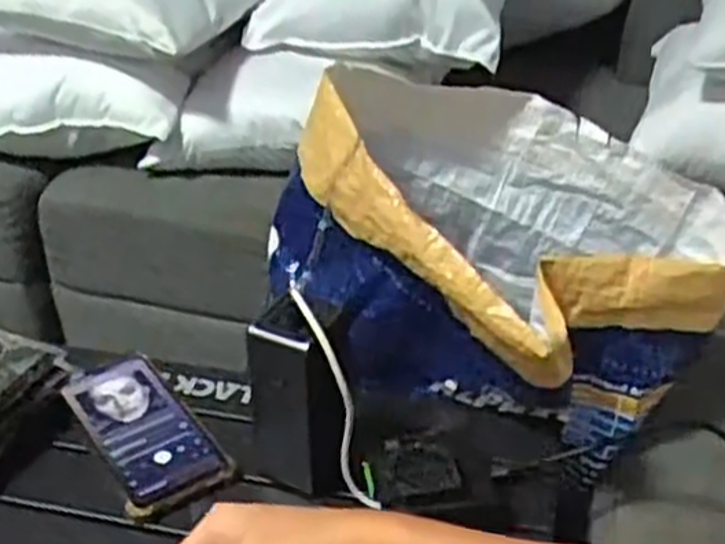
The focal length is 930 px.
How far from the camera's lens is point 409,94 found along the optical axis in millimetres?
734

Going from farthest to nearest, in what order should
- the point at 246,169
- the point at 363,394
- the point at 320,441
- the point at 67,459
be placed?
the point at 246,169
the point at 363,394
the point at 67,459
the point at 320,441

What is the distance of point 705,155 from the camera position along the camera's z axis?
1.08 metres

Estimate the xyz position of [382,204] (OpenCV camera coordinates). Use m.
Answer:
(0.013, -0.046, 0.626)

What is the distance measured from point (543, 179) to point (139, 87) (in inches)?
21.23

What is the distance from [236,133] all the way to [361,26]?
0.29 meters

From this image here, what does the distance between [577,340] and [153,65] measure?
627mm

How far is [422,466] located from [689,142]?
64.3 cm

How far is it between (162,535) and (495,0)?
758 mm

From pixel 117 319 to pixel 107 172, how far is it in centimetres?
21.4

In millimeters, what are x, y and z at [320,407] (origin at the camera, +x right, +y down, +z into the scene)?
(-27, 86, 588)

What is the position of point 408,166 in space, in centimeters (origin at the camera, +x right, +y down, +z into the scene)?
(3.9, -8.9, 78.5)

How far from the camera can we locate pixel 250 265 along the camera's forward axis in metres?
1.08

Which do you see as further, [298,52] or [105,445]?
[298,52]

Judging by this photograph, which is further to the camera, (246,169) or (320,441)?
(246,169)

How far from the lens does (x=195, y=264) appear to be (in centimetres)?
111.7

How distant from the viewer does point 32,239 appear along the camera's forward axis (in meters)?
1.19

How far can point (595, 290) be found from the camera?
0.65 meters

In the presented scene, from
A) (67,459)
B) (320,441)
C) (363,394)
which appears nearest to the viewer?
(320,441)

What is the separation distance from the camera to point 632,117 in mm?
1568

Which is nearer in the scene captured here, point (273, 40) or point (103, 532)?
point (103, 532)

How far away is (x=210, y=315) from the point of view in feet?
3.82

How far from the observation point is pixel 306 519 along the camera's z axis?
1.616 ft
